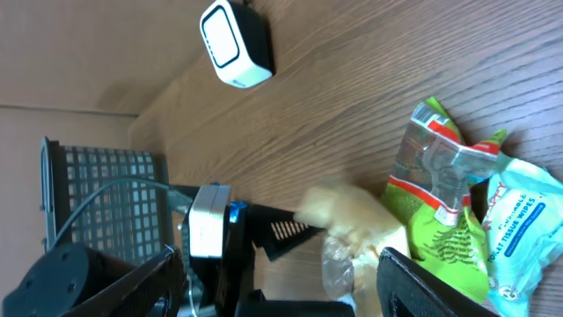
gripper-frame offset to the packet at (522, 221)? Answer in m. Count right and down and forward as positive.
0.189, 0.066, 0.109
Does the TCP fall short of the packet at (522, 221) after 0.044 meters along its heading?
Yes
